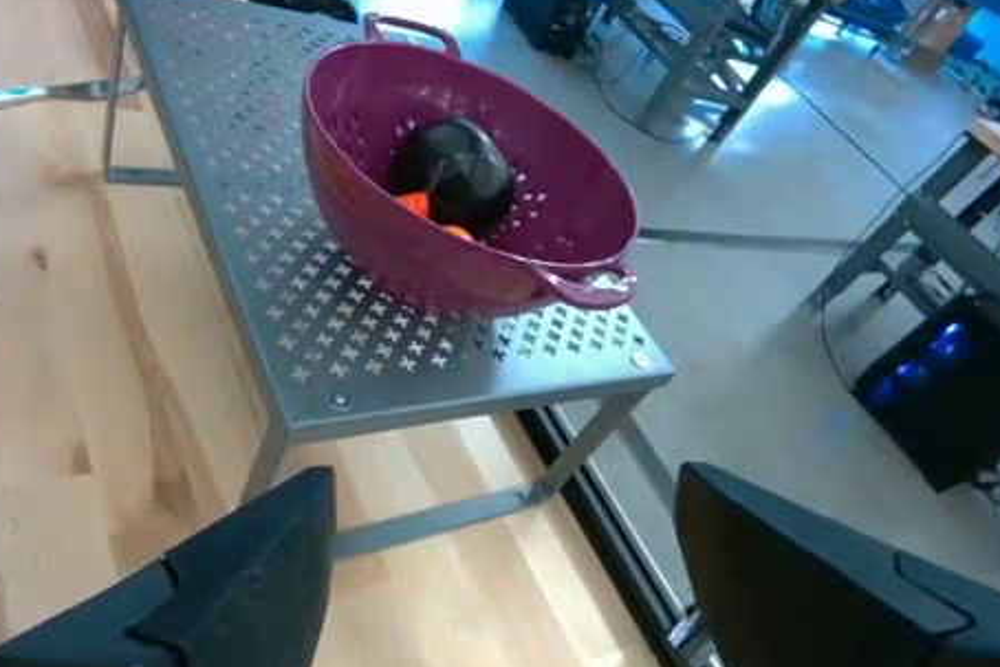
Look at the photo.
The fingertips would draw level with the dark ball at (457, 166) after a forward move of 227 mm.
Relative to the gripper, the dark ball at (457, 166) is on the left.
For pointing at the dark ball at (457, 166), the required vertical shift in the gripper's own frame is up.
